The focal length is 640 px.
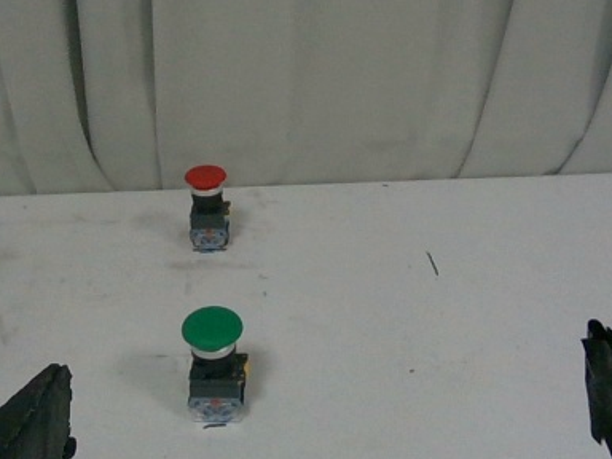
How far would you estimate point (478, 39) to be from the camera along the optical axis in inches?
24.71

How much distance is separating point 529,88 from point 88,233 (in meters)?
0.470

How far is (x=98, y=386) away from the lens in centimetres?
44.9

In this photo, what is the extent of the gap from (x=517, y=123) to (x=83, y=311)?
1.565 ft

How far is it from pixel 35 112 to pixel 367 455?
458 mm

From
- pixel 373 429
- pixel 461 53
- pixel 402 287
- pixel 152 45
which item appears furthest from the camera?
pixel 461 53

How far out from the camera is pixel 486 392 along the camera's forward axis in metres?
0.457

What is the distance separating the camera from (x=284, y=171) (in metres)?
0.702

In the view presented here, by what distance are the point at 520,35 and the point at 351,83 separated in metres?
0.165

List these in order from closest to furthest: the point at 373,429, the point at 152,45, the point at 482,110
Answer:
1. the point at 373,429
2. the point at 152,45
3. the point at 482,110

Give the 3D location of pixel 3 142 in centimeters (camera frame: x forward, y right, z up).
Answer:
(64.4, -31.9, 9.2)

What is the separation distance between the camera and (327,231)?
0.637 metres

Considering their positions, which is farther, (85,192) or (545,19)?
(85,192)

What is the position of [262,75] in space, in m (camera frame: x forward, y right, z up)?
(0.624, -0.044, 0.152)

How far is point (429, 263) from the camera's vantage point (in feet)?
1.940

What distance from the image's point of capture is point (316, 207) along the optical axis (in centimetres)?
67.7

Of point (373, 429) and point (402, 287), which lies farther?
point (402, 287)

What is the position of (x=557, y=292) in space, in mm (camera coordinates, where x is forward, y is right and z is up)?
(561, 214, -54)

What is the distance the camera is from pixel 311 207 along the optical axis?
2.221ft

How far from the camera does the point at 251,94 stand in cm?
63.6

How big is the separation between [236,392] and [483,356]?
0.644 ft

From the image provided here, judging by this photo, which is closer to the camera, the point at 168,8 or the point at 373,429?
the point at 373,429

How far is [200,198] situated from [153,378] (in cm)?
17.9
